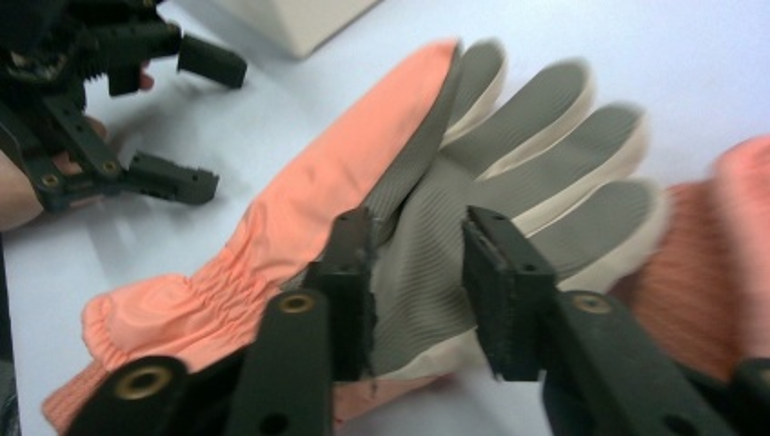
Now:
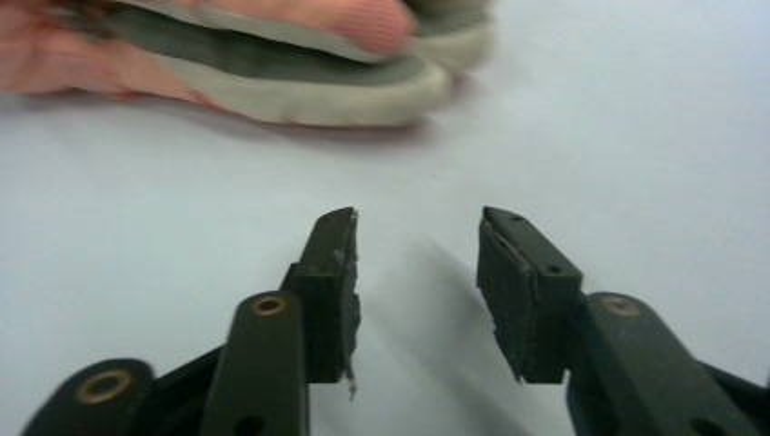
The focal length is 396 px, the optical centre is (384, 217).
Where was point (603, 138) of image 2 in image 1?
out of view
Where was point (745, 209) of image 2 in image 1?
out of view
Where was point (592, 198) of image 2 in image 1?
out of view
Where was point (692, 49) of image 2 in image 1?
out of view
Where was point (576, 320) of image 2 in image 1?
on the gripper
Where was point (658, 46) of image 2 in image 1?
out of view
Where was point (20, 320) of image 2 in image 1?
out of view
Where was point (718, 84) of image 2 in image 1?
out of view
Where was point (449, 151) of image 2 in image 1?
hidden
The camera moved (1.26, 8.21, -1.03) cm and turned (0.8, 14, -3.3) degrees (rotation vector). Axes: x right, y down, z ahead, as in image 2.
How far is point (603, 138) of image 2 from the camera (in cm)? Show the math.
Match in image 1: out of view, so can't triangulate
Depth by eye ≈ 15.8 cm
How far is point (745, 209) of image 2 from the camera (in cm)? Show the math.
Match in image 1: out of view, so can't triangulate
Depth by eye ≈ 14.0 cm
